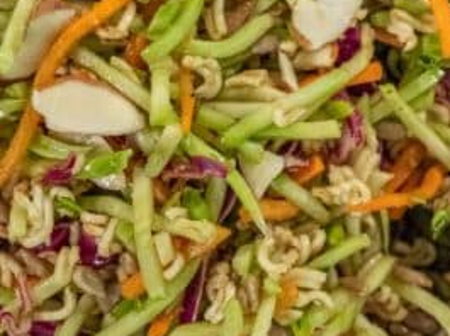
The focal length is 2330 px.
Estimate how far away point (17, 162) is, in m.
0.43
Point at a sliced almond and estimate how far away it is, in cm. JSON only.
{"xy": [87, 109], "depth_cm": 42.5}
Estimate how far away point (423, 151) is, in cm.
45.1
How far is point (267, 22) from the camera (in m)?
0.43
